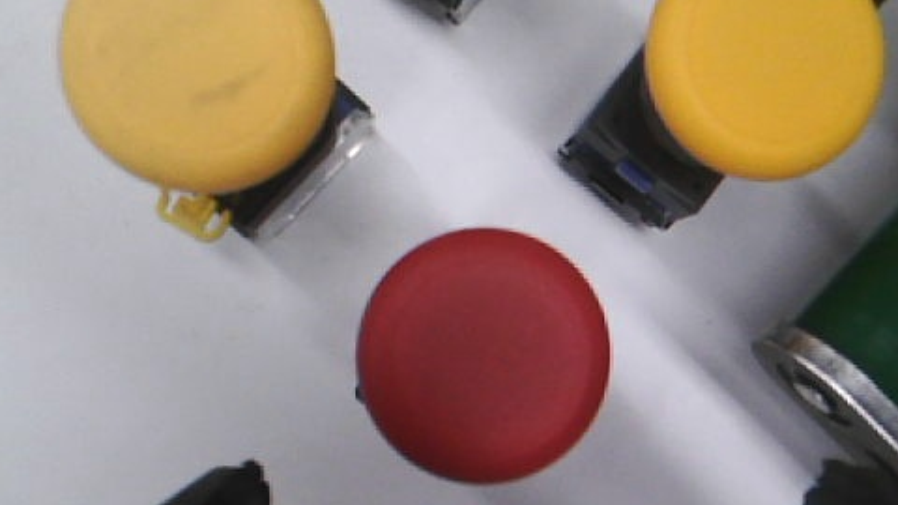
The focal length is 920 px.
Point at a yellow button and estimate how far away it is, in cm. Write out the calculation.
Position in the image: (766, 38)
Edges: (646, 54), (883, 54)
Size in pixels = 883 - 646 = 237 px
Physical size ≈ 3.7 cm
Depth = focal length · physical size / size in pixels = 920 · 3.7 / 237 = 14.4 cm
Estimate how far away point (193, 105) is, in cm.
13.1
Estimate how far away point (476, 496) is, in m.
0.21
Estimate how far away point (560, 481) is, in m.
0.21
